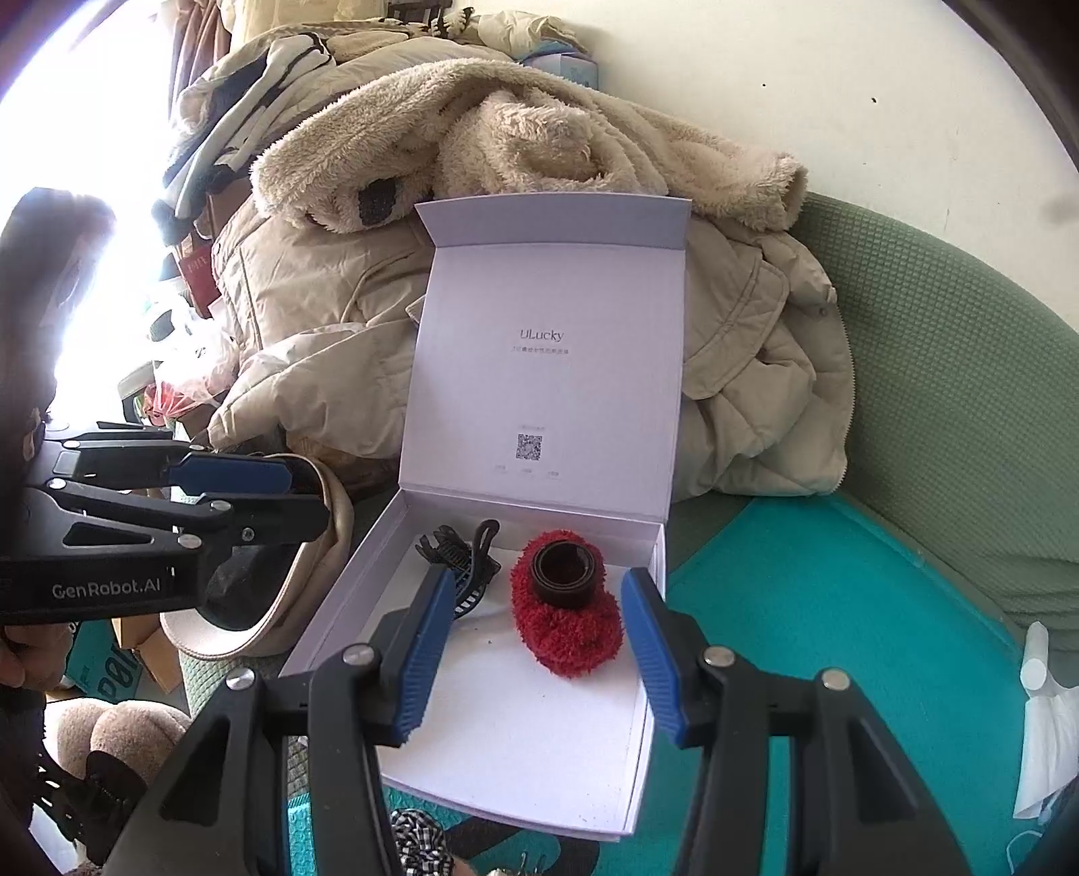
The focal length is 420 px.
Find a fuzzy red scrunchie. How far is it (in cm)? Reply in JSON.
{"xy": [571, 643], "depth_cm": 24.2}
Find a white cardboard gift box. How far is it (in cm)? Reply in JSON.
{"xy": [552, 305], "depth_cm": 32.1}
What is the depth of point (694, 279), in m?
0.385
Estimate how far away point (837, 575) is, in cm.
31.2
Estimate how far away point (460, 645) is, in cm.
28.5
